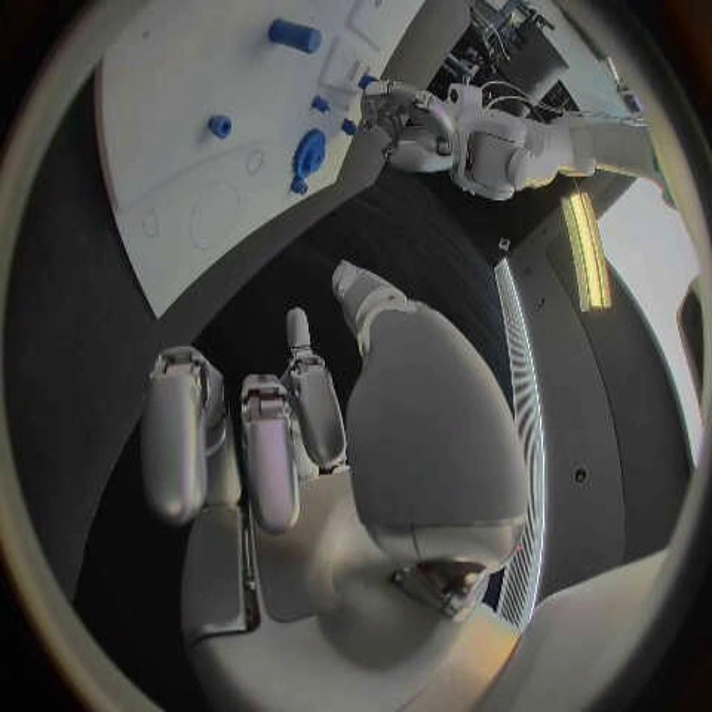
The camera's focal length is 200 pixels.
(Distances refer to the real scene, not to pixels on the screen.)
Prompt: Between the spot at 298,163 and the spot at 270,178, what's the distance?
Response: 4.4 centimeters.

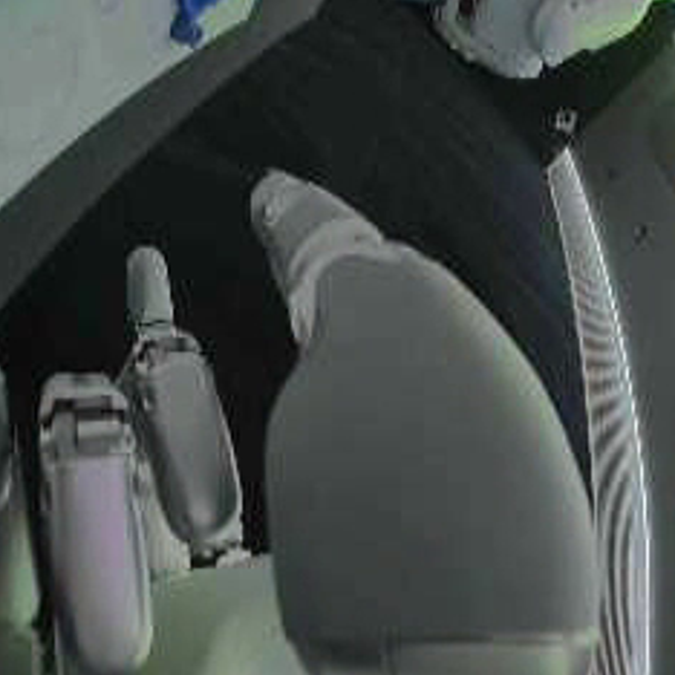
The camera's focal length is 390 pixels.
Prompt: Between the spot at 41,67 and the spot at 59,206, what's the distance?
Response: 13.1 centimeters.

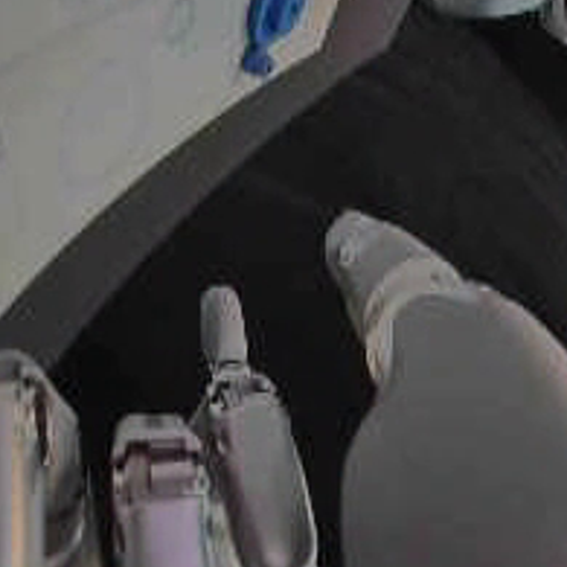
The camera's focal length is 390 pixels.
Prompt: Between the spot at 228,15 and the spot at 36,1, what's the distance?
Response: 15.3 centimeters.

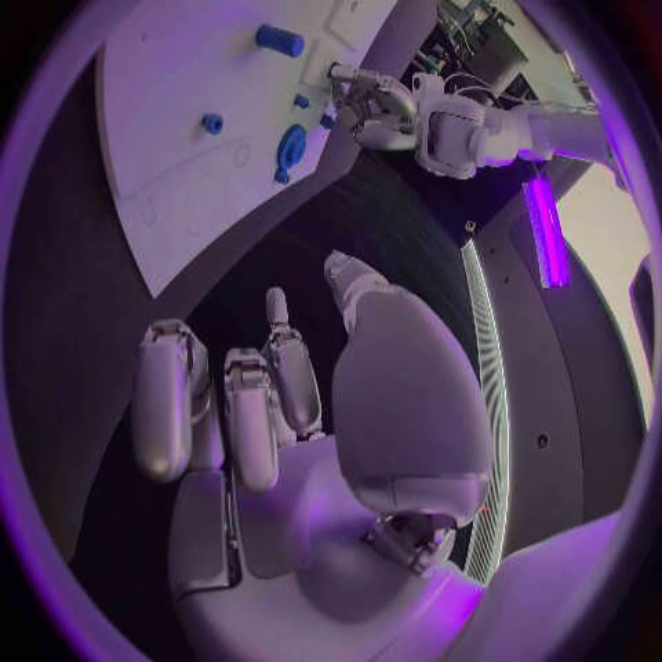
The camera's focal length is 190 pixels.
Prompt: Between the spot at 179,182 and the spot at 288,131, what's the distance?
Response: 16.9 centimeters.

